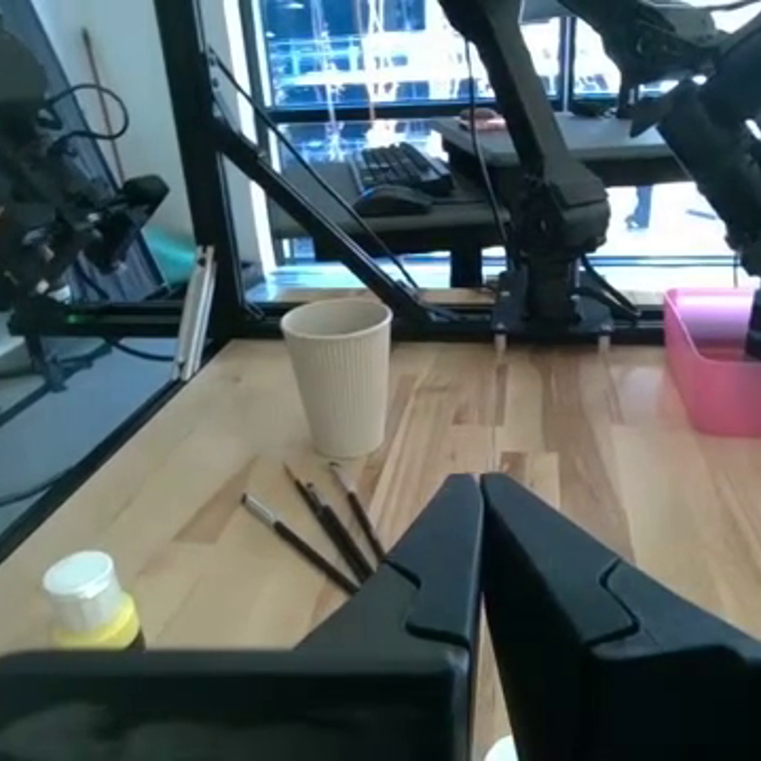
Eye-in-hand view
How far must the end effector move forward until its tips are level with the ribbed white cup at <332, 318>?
43.1 centimetres
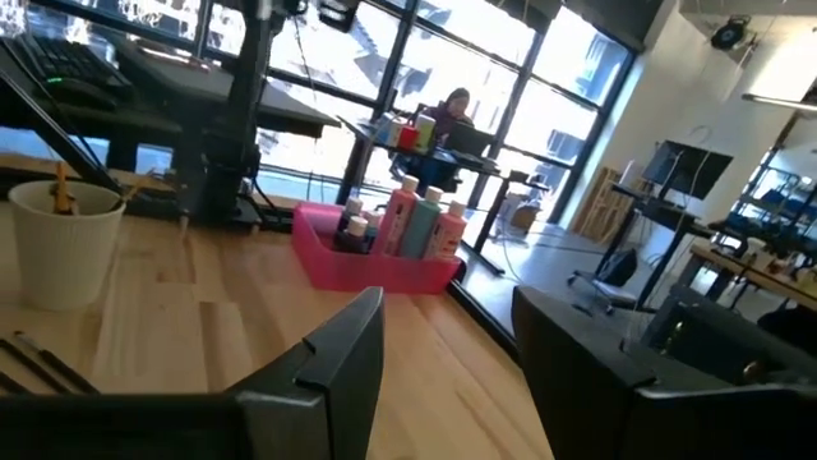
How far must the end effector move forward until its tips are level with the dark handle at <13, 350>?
19.1 centimetres
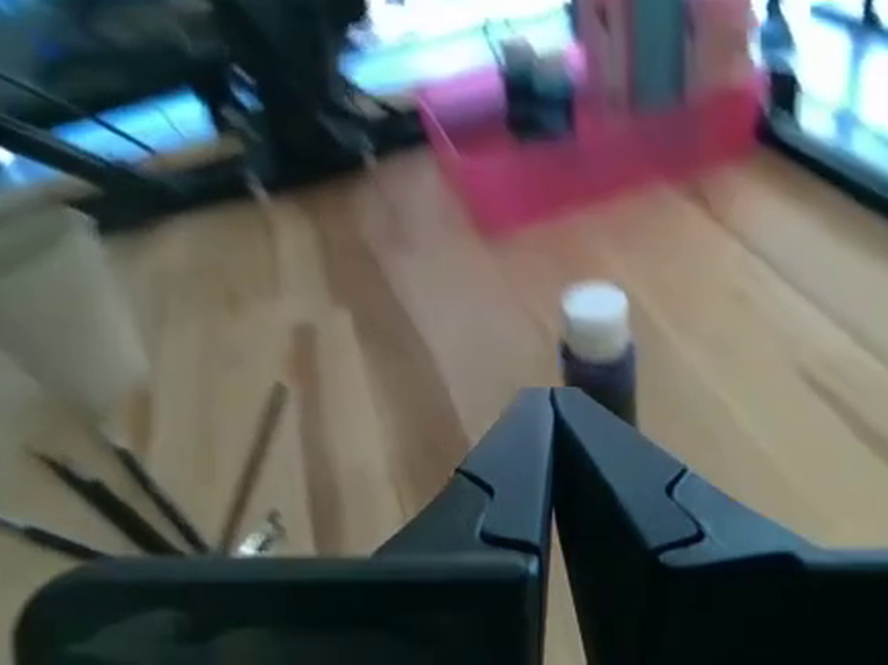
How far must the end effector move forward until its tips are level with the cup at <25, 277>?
23.5 centimetres
